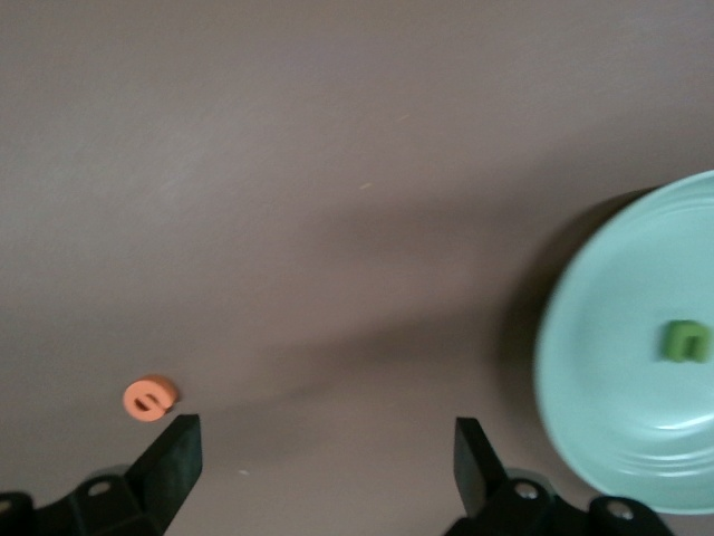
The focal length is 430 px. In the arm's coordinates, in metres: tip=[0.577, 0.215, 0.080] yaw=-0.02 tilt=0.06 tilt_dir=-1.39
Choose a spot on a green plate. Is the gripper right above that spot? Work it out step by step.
Green plate: pixel (602, 381)
Where the gripper would land: (337, 347)
Offset right in the picture ≈ 0.155 m
Offset up in the picture ≈ -0.023 m
Picture right, in the arm's axes = (cos(yaw), sin(yaw)) = (cos(-0.02), sin(-0.02)) = (1.000, -0.020)
Picture up, in the arm's axes = (-sin(yaw), cos(yaw)) = (0.020, 1.000)
Move = offset right * picture right + offset up * picture up = 0.155 * (1.000, -0.020) + (-0.023) * (0.020, 1.000) = (0.155, -0.026) m
Goal = tip + move = (0.577, 0.215) + (0.155, -0.026) = (0.732, 0.189) m
Length of the move = sqrt(0.155^2 + (-0.026)^2) = 0.157 m
Lined up (within 0.02 m)? 0.157 >= 0.02, so no
